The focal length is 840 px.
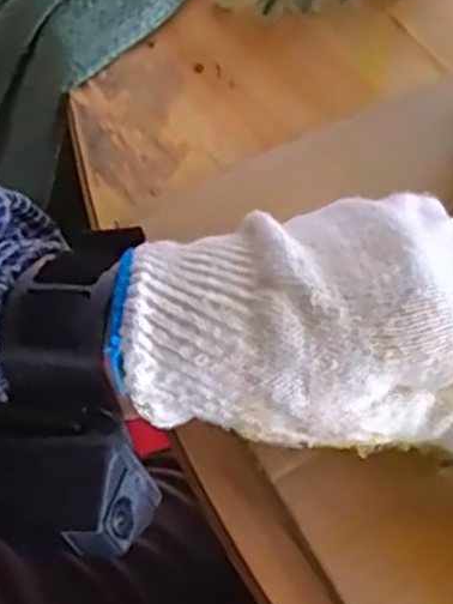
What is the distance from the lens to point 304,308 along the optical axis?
0.246 metres

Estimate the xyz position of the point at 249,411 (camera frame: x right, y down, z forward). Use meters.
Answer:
(0.007, 0.033, 0.254)

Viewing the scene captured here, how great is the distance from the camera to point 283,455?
12.17 inches

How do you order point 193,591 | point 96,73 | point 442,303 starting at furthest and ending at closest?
point 193,591 → point 96,73 → point 442,303

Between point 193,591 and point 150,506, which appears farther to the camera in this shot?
point 193,591

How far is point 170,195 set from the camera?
363 mm

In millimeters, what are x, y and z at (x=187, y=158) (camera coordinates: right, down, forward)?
(-17, -64, 375)

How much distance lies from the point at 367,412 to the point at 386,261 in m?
0.046

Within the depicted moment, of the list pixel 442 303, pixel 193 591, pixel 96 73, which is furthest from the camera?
pixel 193 591

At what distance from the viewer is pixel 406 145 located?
383 mm

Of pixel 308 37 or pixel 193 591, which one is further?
pixel 193 591

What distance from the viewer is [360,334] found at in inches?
9.51

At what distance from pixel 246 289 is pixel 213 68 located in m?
0.178

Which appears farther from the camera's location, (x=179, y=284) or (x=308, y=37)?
(x=308, y=37)

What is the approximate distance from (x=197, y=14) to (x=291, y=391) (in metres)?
0.235

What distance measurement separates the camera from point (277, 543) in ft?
1.023

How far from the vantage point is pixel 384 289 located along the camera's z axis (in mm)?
247

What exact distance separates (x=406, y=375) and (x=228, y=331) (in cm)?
5.4

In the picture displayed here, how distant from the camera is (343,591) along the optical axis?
0.293 m

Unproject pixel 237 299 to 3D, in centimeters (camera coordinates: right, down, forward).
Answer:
(0.4, -0.1, 25.3)

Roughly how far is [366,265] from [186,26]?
0.205 m

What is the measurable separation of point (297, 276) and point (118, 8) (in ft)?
0.679

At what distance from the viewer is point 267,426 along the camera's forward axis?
256mm
